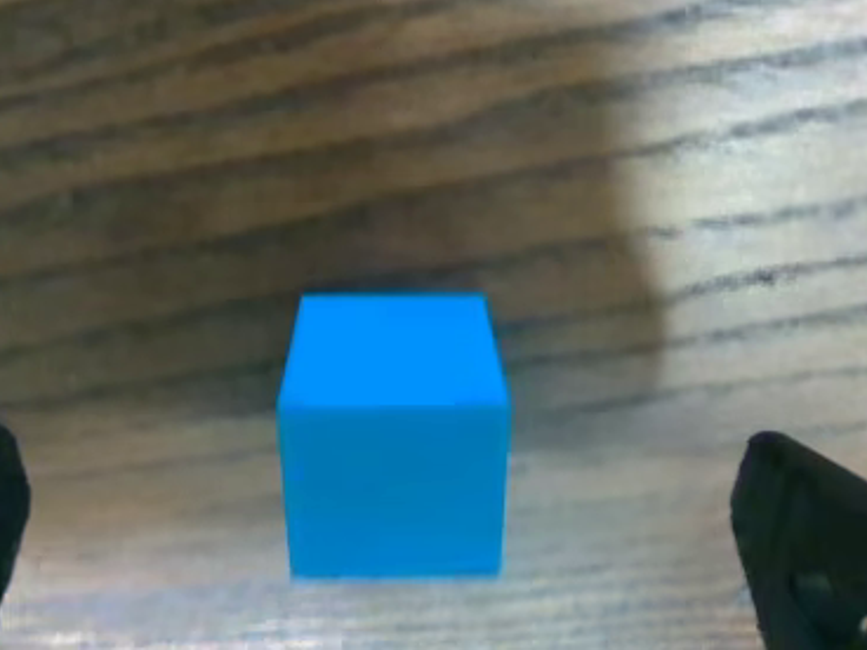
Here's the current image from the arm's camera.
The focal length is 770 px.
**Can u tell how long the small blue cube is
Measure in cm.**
3.6 cm

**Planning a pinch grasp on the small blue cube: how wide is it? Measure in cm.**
2.5 cm

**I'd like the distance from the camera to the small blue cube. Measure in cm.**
8.4 cm

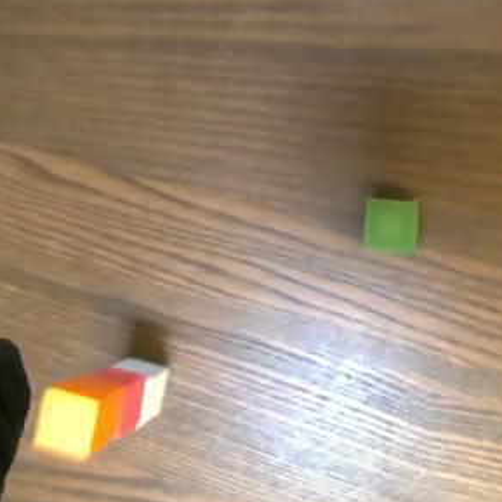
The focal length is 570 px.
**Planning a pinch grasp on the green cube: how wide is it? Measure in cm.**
2.7 cm

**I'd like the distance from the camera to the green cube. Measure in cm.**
29.0 cm

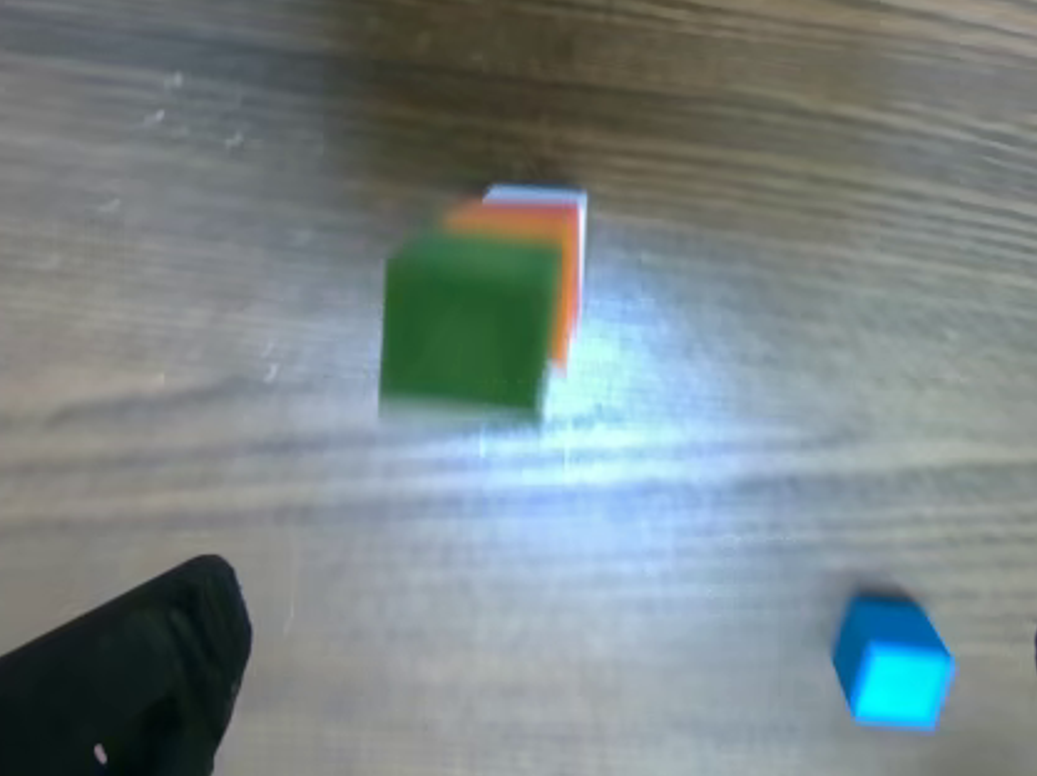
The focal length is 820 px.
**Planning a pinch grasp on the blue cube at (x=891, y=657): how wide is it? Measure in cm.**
3.7 cm

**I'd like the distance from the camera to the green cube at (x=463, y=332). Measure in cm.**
12.5 cm

